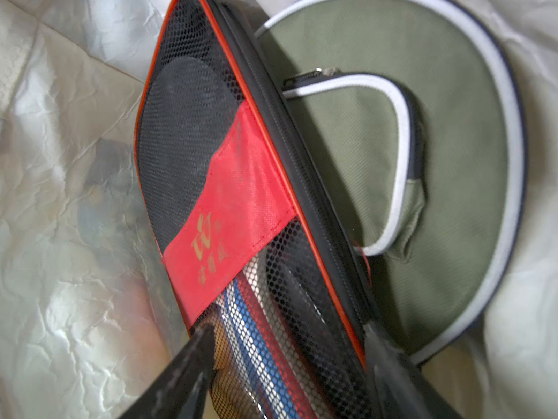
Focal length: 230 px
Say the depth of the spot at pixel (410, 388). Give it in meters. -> 0.063 meters
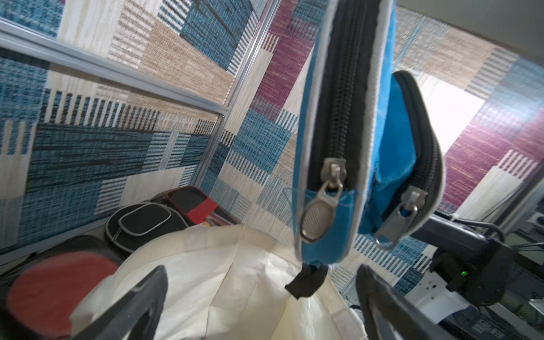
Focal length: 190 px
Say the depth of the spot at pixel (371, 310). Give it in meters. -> 0.083 meters
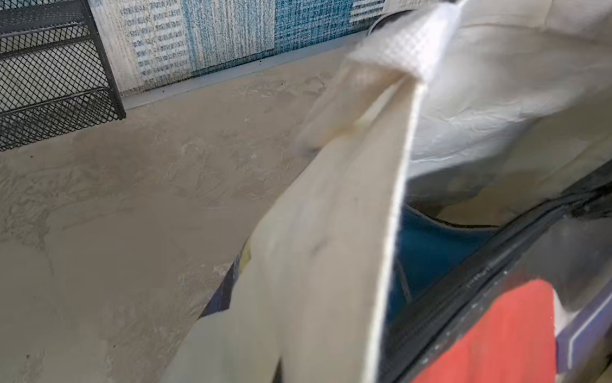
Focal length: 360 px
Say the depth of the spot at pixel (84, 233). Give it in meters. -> 0.361 meters
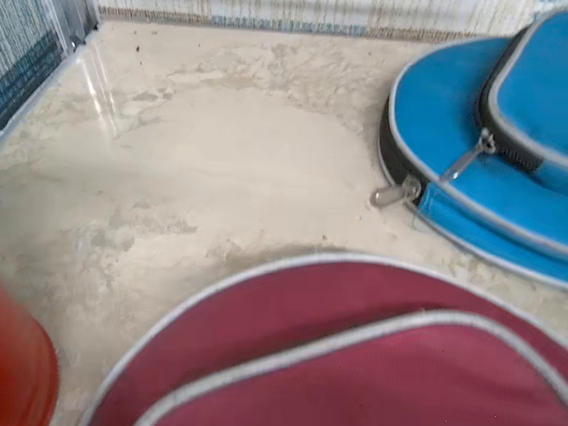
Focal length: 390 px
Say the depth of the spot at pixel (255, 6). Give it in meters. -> 0.396 meters
